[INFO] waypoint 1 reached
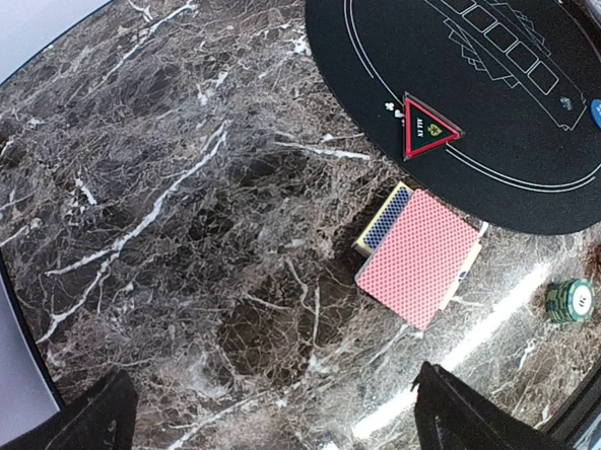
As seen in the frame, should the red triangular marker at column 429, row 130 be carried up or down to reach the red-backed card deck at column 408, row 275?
down
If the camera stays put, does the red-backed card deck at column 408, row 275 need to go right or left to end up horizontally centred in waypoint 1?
left
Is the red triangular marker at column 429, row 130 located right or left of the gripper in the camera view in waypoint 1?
right
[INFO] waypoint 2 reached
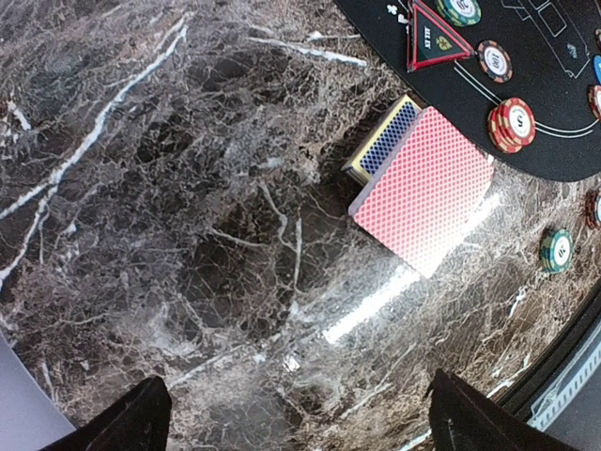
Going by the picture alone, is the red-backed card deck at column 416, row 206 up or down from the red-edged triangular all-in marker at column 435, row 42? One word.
down
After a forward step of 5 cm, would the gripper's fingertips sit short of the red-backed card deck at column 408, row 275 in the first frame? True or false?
true
